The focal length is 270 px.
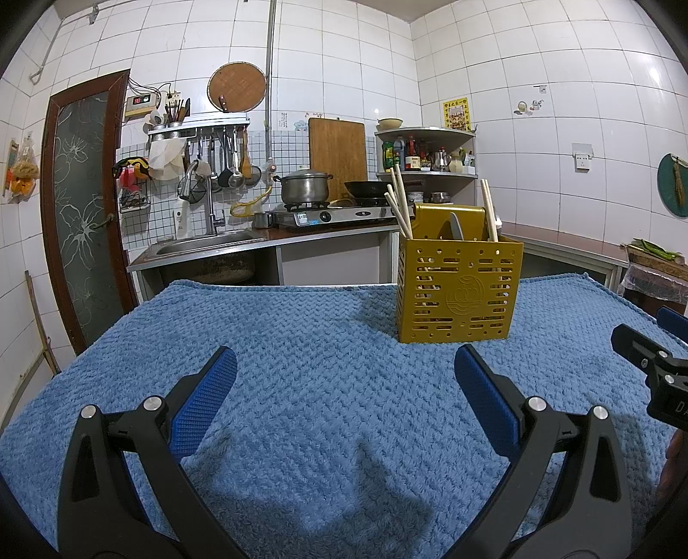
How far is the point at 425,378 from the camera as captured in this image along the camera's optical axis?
248 mm

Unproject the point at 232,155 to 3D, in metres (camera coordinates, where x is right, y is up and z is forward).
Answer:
(-0.612, 0.660, 1.276)

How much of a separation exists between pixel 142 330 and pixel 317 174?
1087mm

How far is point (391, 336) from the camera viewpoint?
1.088 feet

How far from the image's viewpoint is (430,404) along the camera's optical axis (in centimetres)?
21.3

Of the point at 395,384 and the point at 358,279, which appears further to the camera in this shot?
the point at 358,279

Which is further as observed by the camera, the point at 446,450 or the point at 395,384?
the point at 395,384

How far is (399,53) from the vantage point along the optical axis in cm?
170.1

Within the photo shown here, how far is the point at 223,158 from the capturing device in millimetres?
1273

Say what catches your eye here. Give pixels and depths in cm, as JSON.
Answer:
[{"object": "blue knitted towel", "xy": [301, 326], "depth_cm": 36.2}]

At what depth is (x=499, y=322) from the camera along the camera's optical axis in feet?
0.969

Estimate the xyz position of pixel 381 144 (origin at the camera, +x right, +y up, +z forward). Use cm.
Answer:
(28.3, 97.7, 182.7)

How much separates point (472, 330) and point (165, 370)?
378mm

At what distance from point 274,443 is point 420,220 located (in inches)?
12.21

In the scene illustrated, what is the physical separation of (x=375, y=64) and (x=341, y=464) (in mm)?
2351

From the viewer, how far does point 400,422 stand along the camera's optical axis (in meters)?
0.197

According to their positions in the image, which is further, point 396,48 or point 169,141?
point 396,48

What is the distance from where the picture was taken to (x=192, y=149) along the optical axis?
3.916ft
